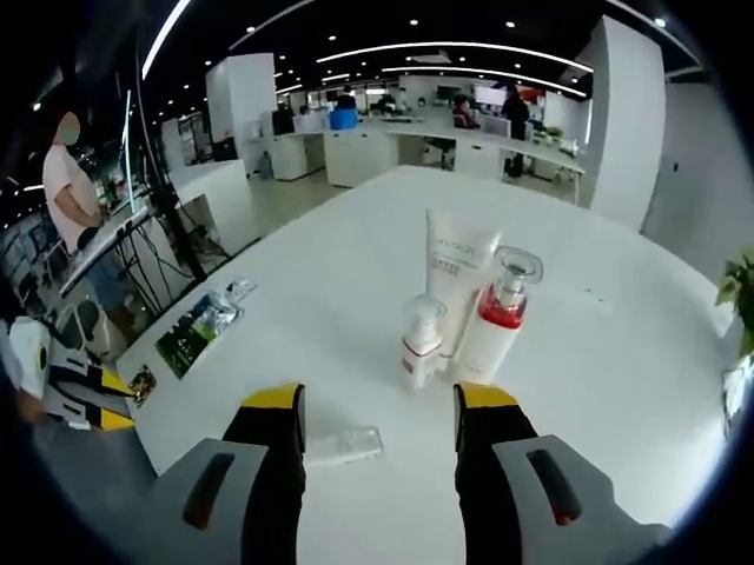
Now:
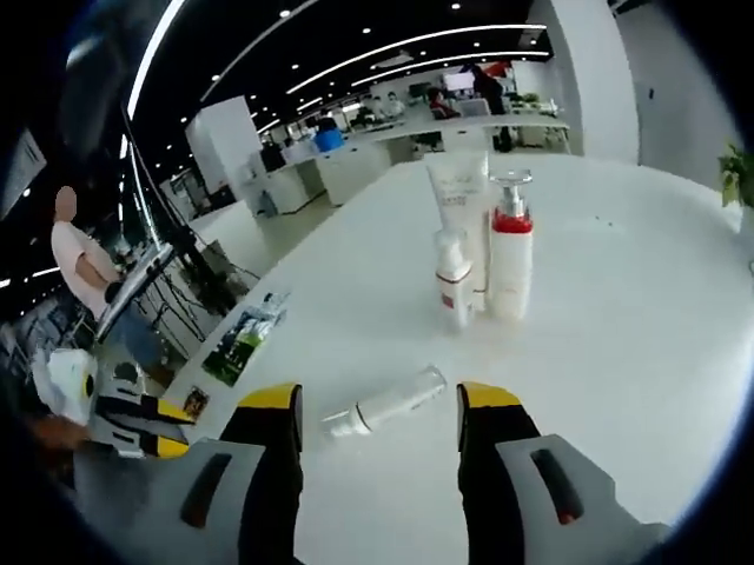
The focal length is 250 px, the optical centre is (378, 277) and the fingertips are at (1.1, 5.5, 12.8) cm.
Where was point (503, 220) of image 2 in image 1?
[492, 308]
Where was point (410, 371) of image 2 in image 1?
[354, 420]
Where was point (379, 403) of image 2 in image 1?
[317, 448]
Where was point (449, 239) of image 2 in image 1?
[426, 310]
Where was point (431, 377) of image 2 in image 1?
[370, 436]
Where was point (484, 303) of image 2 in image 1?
[447, 366]
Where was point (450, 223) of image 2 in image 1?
[434, 287]
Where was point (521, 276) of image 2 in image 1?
[491, 361]
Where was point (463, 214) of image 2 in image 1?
[451, 284]
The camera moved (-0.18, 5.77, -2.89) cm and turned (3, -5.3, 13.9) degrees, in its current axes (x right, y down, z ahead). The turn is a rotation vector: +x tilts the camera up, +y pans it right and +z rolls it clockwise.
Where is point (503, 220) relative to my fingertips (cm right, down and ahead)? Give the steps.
In image 1: (492, 308)
Lens distortion: too large to triangulate
Depth: about 19.1 cm
Right of the camera: about 10.7 cm
Down from the camera: about -4.9 cm
From the fingertips = (right, down, depth) - fingertips = (10.7, -4.9, 19.1) - (1.1, 5.5, 12.8) = (9.6, -10.4, 6.3) cm
If I closed now, would that point be between the fingertips? no
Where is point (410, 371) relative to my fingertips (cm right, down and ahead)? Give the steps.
In image 1: (354, 420)
Lens distortion: too large to triangulate
Depth: about 24.8 cm
Right of the camera: about 3.3 cm
Down from the camera: about 9.9 cm
From the fingertips = (right, down, depth) - fingertips = (3.3, 9.9, 24.8) - (1.1, 5.5, 12.8) = (2.2, 4.4, 12.0) cm
If I closed now, would that point be between the fingertips? no
